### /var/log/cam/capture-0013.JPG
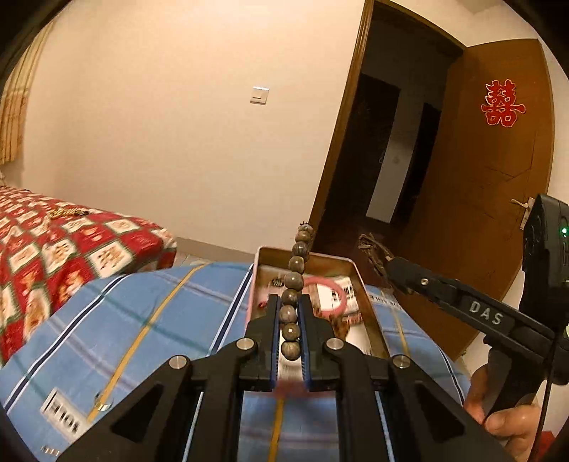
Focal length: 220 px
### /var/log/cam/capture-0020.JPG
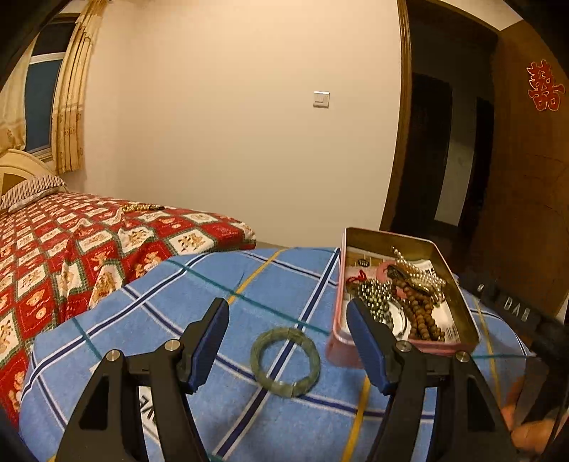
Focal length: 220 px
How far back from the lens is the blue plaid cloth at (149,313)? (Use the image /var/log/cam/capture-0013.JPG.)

about 20.2 centimetres

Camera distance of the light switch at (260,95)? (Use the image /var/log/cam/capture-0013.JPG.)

about 94.9 centimetres

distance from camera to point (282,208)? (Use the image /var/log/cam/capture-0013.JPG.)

about 123.8 centimetres

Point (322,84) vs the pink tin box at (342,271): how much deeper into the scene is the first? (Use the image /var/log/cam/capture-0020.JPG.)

about 72.1 centimetres

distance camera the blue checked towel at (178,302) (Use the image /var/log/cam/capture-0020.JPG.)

about 20.4 centimetres

